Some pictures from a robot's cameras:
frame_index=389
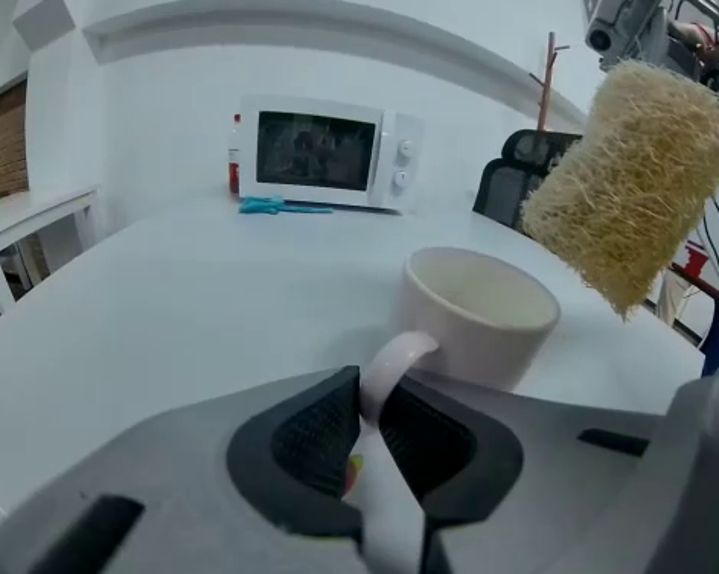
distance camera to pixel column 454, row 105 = 31.9 inches
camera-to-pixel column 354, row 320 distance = 8.6 inches
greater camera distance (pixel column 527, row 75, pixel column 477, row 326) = Pixel column 527, row 75
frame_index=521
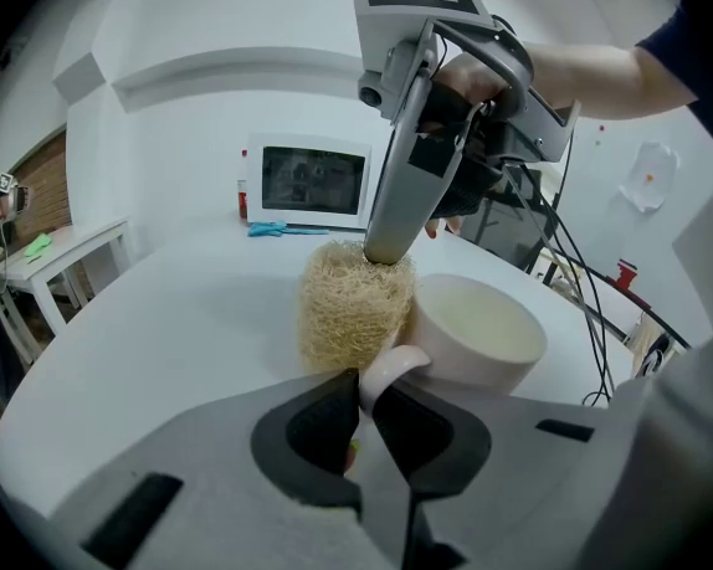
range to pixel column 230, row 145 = 26.2 inches
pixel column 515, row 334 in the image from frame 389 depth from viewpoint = 3.3 inches
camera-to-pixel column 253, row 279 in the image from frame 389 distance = 9.9 inches
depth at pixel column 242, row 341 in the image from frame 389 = 6.9 inches
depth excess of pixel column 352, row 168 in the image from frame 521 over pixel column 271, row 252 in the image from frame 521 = 3.7 inches
